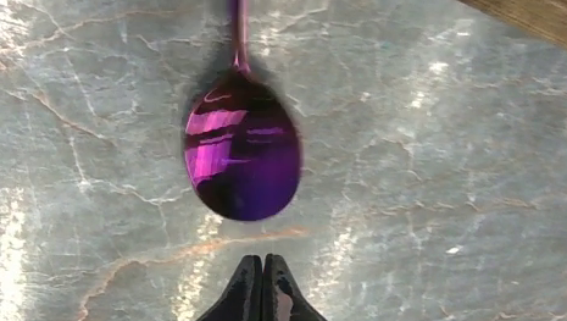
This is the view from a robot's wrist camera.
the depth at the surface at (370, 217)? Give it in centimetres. 22.2
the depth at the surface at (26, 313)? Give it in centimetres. 20.7
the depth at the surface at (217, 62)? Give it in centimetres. 16.2
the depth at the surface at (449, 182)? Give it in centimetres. 22.1
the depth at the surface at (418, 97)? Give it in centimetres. 19.0
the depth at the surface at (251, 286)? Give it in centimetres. 11.1
